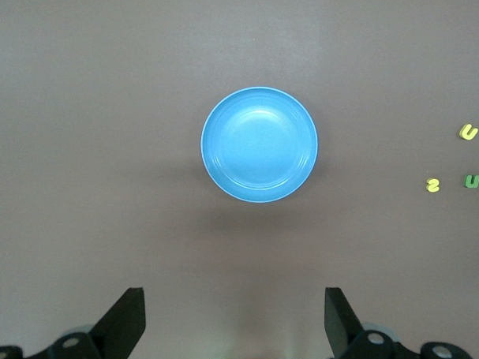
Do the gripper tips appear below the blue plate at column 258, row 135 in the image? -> Yes.
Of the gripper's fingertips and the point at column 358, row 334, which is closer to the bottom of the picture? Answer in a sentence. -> The point at column 358, row 334 is nearer the bottom of the picture than the gripper's fingertips.
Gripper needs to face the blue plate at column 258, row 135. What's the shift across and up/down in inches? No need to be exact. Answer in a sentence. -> You'd go 1 inch right and 4 inches up.
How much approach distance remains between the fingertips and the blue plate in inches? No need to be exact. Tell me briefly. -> 15 inches along the approach axis.
